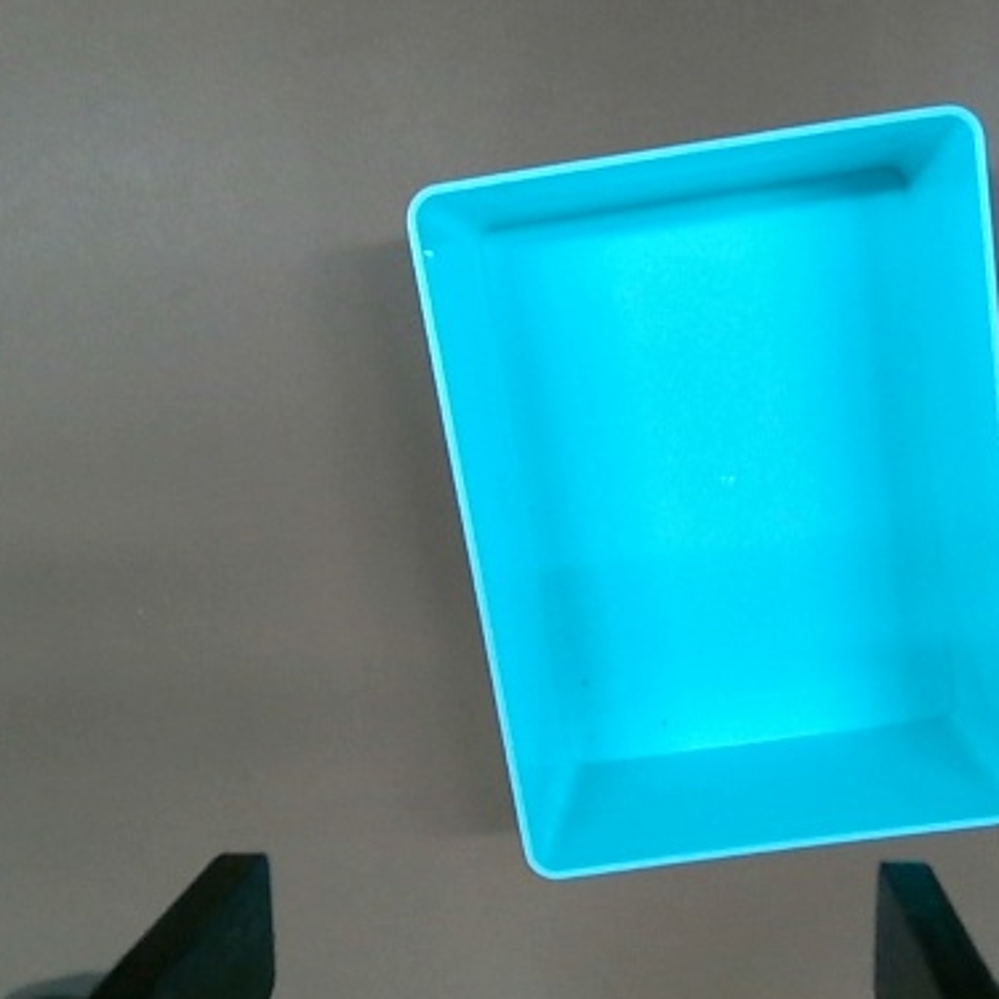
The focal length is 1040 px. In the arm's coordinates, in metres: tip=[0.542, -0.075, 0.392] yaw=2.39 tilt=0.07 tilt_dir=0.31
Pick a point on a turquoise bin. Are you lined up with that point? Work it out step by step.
Turquoise bin: at (717, 368)
Spot straight below the gripper: (647, 488)
Error right in the picture ≈ 0.037 m
Error up in the picture ≈ 0.062 m
Picture right, in the arm's axes = (cos(yaw), sin(yaw)) = (cos(2.39), sin(2.39)) = (-0.731, 0.683)
Picture up, in the arm's axes = (-sin(yaw), cos(yaw)) = (-0.683, -0.731)
Move = error right × picture right + error up × picture up = 0.037 × (-0.731, 0.683) + 0.062 × (-0.683, -0.731) = (-0.069, -0.020) m
New position = tip + move = (0.542, -0.075) + (-0.069, -0.020) = (0.473, -0.095) m
Distance to move = √((-0.069)² + (-0.020)²) = 0.072 m
Lined up (within 0.02 m)? 0.072 ≥ 0.02, so no
